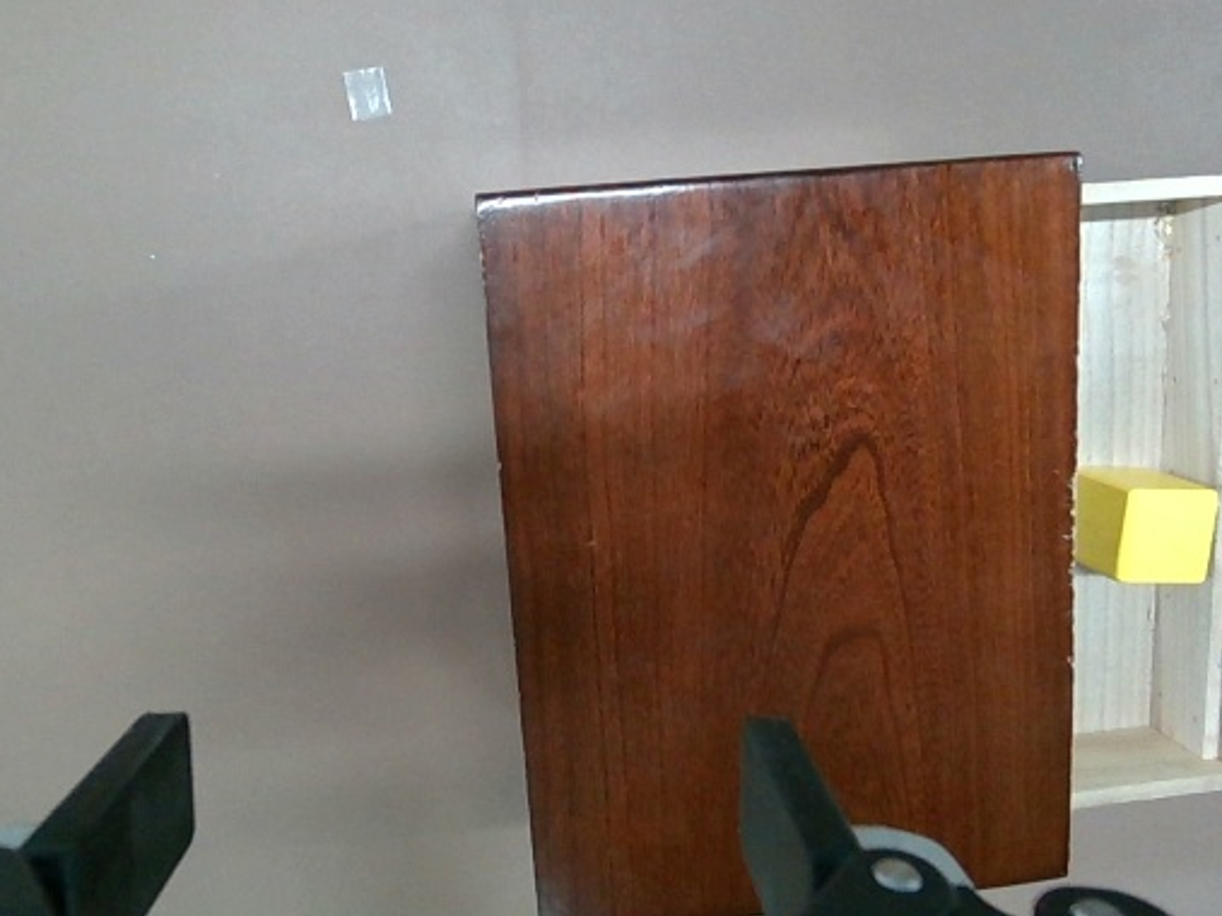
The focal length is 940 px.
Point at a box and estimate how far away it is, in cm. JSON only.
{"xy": [786, 524], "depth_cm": 40.8}
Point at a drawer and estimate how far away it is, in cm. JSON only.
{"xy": [1160, 762], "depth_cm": 50.1}
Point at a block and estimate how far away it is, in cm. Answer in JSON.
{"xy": [1143, 526], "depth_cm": 45.9}
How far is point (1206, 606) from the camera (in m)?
0.49
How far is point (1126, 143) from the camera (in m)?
0.60
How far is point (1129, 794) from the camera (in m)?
0.48
